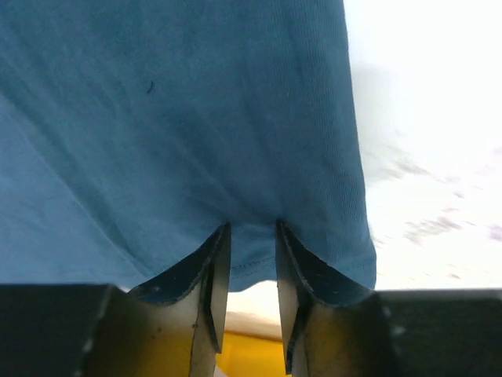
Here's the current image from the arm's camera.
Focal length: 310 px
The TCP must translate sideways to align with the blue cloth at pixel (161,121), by 3.4 centimetres to the left.
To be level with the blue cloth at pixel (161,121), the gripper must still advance 1.3 centimetres.
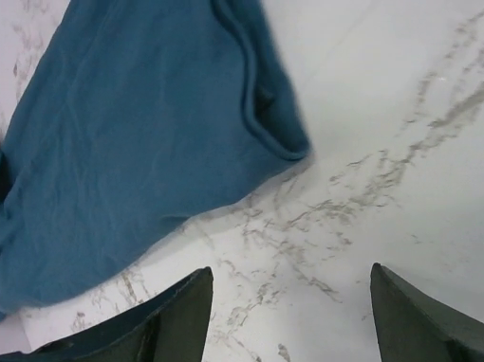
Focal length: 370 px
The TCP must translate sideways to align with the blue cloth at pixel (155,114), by 8.0 centimetres to the left.
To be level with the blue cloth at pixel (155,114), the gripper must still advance 10.9 centimetres.
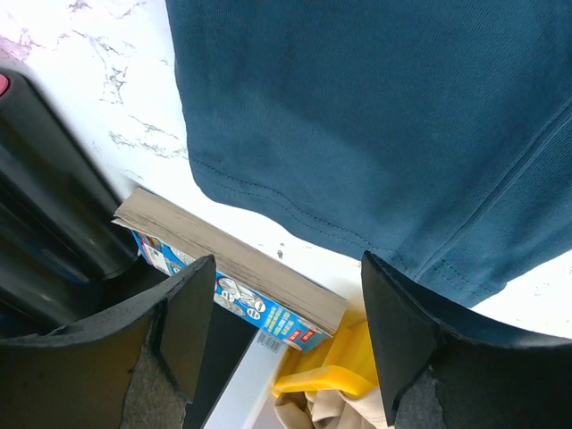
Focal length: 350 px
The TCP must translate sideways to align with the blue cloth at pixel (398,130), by 4.1 centimetres to the right.
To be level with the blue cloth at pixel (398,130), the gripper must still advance 2.5 centimetres.
